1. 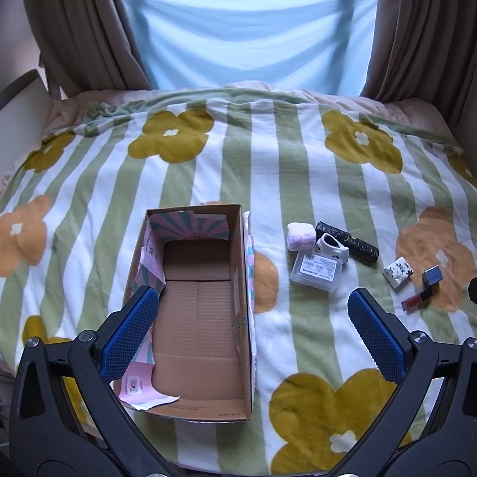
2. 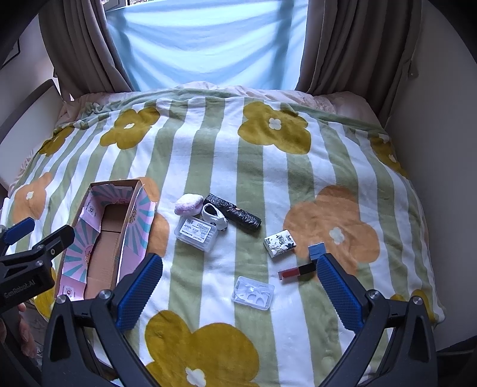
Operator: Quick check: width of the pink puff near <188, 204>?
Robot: 0.065m.
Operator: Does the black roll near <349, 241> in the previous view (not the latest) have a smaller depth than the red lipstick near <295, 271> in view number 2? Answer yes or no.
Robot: No.
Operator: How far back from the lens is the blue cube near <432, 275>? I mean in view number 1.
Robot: 0.360m.
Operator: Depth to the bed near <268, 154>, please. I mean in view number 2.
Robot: 0.492m.
